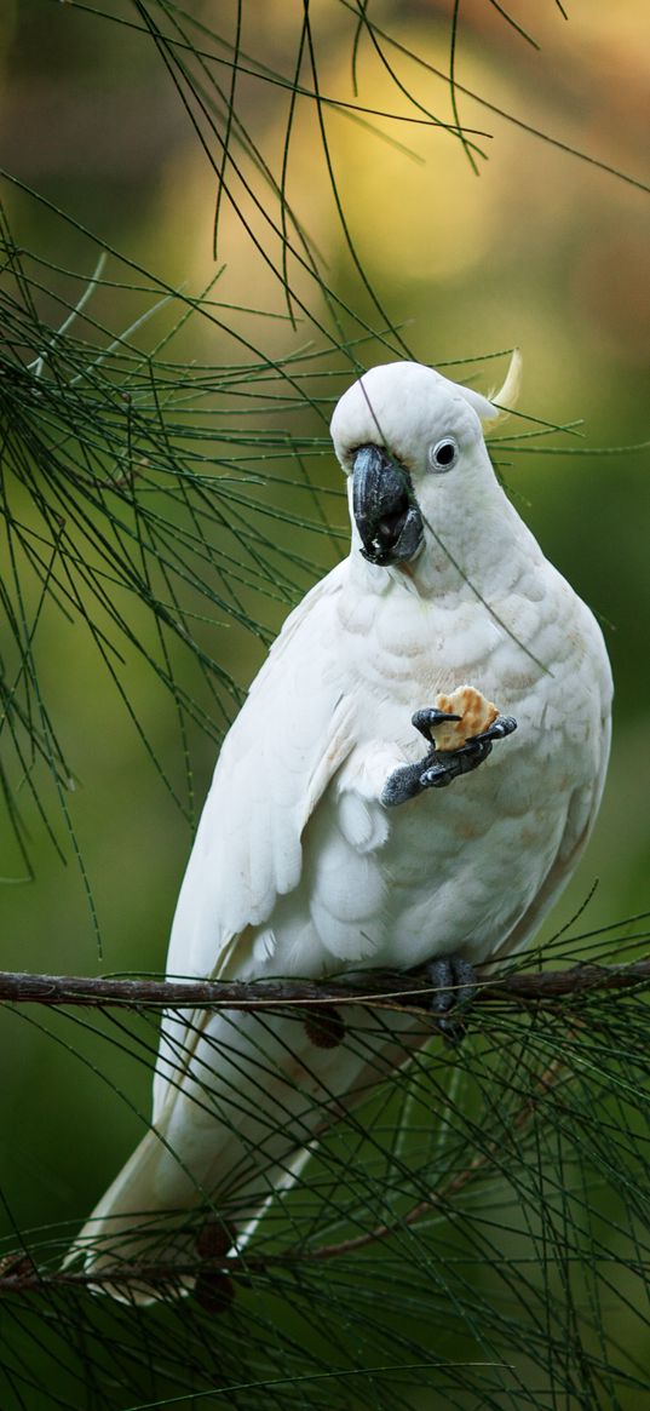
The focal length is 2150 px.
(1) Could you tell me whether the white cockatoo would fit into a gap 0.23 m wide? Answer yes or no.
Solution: Yes.
